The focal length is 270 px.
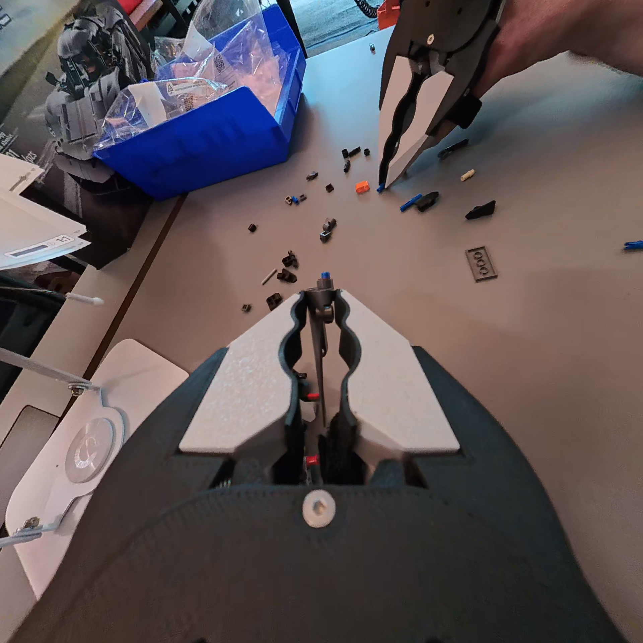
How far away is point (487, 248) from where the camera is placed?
0.232 metres

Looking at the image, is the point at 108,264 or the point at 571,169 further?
the point at 108,264

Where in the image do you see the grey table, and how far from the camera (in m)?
(521, 348), 0.192 m

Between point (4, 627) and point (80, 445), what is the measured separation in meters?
0.155

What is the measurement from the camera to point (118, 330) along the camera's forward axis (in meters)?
0.373

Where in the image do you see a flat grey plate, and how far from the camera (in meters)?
(482, 263), 0.228 meters

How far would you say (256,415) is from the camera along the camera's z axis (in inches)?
2.77

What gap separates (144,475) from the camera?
58 mm

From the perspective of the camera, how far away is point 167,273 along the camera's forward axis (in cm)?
38.7

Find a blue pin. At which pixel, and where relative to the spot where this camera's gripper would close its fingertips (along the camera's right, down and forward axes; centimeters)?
[325, 275], offset (0.2, -0.8, -1.5)

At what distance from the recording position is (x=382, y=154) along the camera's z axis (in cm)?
27.6

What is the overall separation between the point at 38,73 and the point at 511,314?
0.624 metres

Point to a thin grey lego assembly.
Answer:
(318,334)

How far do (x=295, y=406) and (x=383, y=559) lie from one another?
1.47 inches

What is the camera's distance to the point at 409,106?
260 millimetres

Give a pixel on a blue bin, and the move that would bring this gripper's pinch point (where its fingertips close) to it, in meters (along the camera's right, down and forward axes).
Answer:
(208,139), offset (-0.153, -0.232, 0.215)

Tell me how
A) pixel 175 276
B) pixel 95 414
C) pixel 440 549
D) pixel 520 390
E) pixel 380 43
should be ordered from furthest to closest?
pixel 380 43
pixel 175 276
pixel 95 414
pixel 520 390
pixel 440 549

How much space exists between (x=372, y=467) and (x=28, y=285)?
134.4cm

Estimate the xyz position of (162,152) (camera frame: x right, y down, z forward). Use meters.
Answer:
(-0.230, -0.245, 0.392)

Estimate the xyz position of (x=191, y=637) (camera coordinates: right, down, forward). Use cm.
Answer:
(-1.8, 4.3, 3.6)

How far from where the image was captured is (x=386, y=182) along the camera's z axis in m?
0.290

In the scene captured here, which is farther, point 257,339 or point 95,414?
point 95,414
